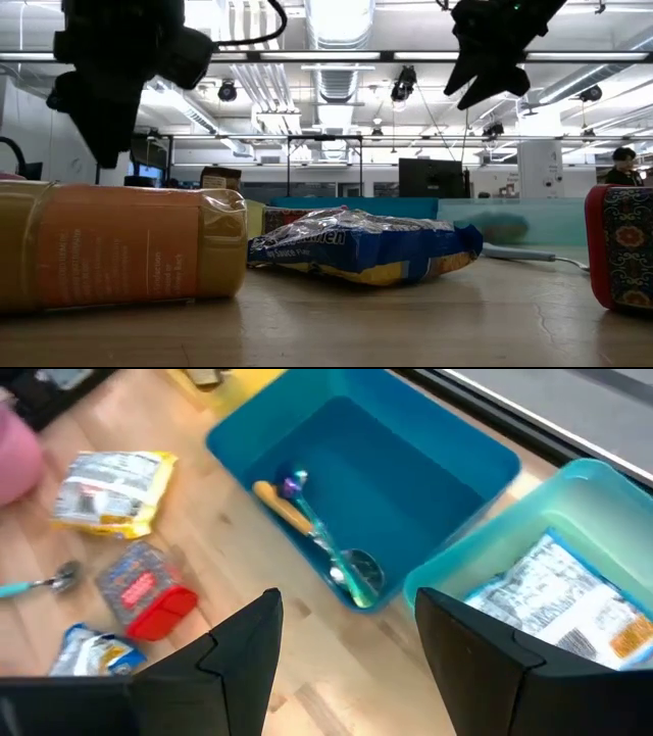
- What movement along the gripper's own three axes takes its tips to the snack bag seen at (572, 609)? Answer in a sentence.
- Getting the fingertips onto the snack bag seen at (572, 609) requires moving 17 cm right, 7 cm down and 12 cm forward.
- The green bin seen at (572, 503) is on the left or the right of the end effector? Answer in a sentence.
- With the gripper as reference, the green bin seen at (572, 503) sits to the right.
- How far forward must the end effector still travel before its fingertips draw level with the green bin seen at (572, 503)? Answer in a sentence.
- For the fingertips to be even with the green bin seen at (572, 503), the arm must advance 19 cm.
